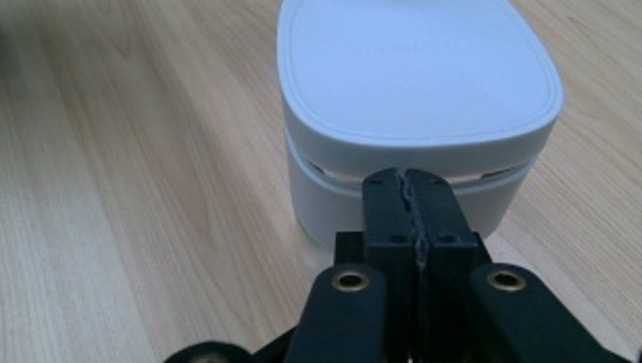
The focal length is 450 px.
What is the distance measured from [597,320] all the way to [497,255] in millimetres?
52

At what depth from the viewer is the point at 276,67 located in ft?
0.95

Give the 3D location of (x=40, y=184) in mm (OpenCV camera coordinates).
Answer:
(-140, 1, 242)

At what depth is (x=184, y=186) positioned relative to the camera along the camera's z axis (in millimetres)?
240

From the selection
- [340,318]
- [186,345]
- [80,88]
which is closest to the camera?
[340,318]

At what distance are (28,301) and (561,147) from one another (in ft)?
0.92

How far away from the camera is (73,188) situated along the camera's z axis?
0.789 ft

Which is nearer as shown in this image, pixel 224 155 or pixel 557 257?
pixel 557 257

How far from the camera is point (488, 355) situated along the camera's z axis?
0.214 feet

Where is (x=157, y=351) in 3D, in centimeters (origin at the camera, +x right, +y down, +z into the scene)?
(-6.7, 7.0, 19.5)

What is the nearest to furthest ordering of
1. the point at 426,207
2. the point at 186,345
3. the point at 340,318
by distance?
the point at 340,318 < the point at 426,207 < the point at 186,345

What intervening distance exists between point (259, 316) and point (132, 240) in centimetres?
7.3

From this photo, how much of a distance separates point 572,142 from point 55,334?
278mm

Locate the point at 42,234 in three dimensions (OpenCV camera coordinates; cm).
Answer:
(-13.0, 2.5, 22.6)

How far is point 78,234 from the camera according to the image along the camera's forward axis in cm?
22.6

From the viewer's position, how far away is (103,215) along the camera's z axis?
23.1 centimetres

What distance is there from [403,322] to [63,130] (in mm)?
246

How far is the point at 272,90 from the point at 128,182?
9.6cm

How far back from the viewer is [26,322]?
20.3 centimetres

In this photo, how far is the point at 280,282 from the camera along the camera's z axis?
21.0cm

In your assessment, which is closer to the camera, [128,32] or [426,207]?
[426,207]

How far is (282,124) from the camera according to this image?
263 millimetres
